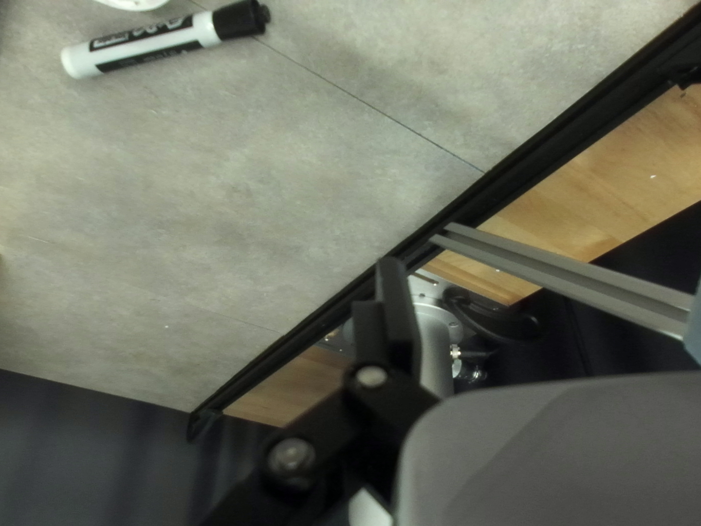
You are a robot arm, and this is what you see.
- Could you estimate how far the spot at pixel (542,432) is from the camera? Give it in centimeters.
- Relative to the camera, the spot at pixel (542,432) sits at a depth of 7.4 centimeters.
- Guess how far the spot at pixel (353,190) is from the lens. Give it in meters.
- The spot at pixel (353,190) lies at roughly 0.389 meters from the camera.
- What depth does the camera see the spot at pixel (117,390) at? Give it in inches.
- The distance from the camera to the spot at pixel (117,390) is 30.1 inches.
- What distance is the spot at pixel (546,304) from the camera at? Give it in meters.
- In this image, the depth of the spot at pixel (546,304) is roughly 0.530 meters.
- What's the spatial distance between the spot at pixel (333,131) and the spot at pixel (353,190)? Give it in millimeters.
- The estimated distance from the spot at pixel (353,190) to the spot at pixel (333,131) is 57 millimeters.
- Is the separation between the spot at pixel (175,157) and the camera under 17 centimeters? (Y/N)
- N
